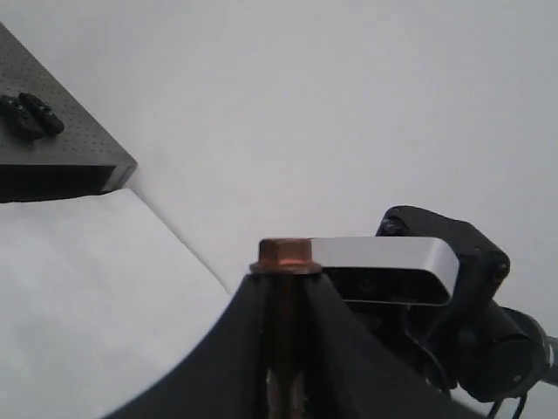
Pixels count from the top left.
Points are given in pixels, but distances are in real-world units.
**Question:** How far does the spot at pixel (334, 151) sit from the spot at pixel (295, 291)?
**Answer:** Approximately 690 millimeters

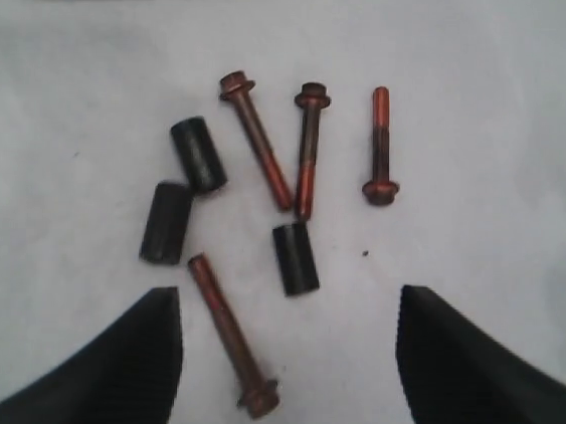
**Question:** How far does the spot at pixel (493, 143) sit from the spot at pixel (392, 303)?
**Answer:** Approximately 120 millimeters

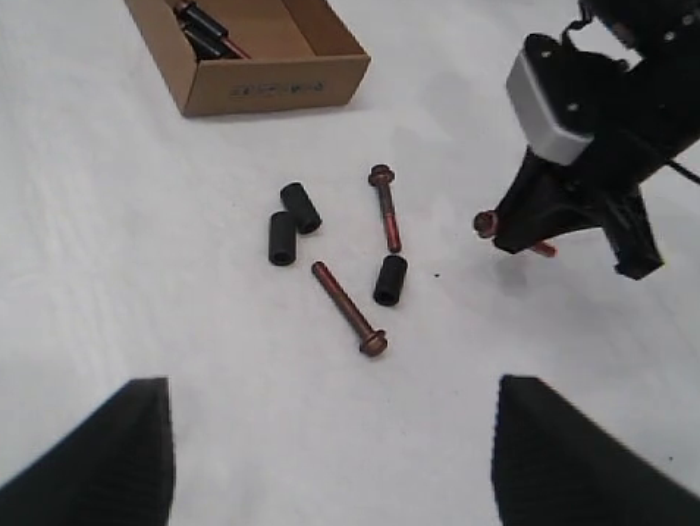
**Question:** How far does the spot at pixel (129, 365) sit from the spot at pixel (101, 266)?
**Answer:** Approximately 66 millimeters

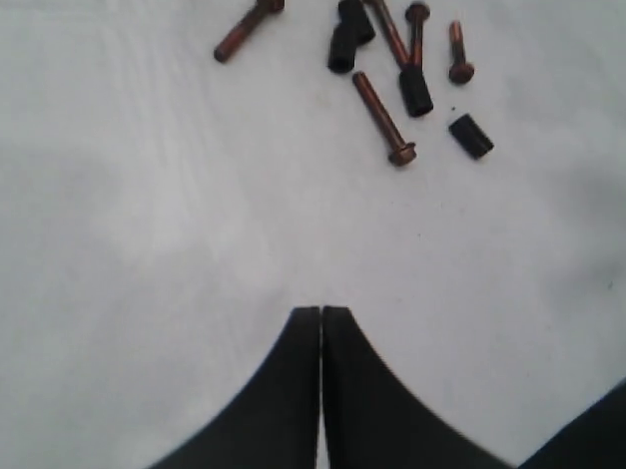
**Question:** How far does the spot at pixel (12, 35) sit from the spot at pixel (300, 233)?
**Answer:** Approximately 172 millimeters

